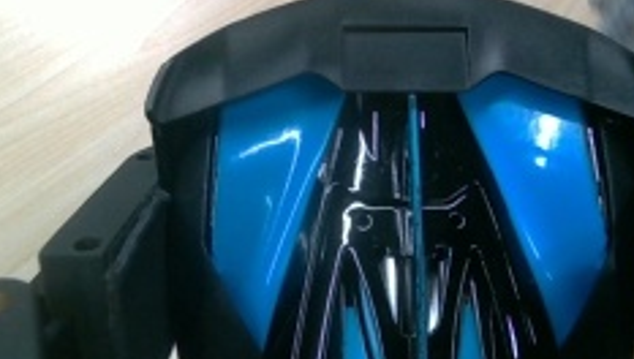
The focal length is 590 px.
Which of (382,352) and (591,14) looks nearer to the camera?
(382,352)

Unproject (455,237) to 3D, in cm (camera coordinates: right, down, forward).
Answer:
(1.8, 0.7, 7.5)

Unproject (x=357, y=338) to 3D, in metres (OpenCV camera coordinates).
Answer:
(0.005, 0.020, 0.075)

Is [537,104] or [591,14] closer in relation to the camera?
[537,104]

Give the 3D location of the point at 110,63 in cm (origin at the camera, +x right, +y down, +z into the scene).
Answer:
(-8.6, -4.8, 24.5)

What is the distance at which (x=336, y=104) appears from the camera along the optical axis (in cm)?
7.6

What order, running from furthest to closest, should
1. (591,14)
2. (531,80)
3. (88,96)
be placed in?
1. (591,14)
2. (88,96)
3. (531,80)

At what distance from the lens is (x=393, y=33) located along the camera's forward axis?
0.075 meters

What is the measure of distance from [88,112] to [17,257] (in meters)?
0.061

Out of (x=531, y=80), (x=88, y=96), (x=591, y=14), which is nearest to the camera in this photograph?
(x=531, y=80)

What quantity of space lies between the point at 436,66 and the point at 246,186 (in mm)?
29

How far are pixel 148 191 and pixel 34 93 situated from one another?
0.185 meters

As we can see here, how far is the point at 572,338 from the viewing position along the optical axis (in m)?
0.075

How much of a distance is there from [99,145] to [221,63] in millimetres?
165

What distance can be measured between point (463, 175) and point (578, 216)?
1.5 centimetres

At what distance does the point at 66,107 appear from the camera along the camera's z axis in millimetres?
234

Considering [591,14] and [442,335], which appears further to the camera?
[591,14]

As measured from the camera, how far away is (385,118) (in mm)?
76

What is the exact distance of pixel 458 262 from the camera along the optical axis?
75 millimetres

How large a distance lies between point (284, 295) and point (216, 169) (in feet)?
0.060

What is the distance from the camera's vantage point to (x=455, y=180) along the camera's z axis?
2.95 inches

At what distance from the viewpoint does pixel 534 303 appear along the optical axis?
0.245 ft

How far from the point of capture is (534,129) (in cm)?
7.4
